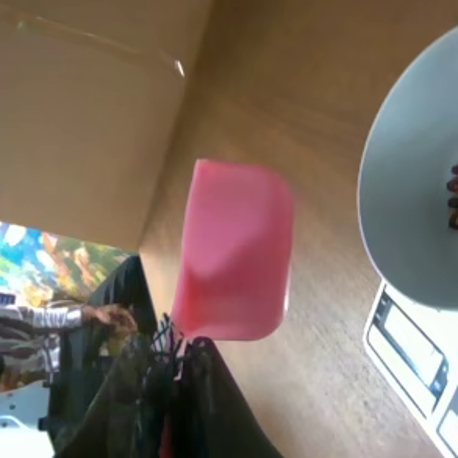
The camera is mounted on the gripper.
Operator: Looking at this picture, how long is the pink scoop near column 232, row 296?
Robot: 3.8 centimetres.
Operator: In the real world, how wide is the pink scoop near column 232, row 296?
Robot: 2.3 centimetres.
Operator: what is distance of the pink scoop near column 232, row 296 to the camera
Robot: 10.6 centimetres.
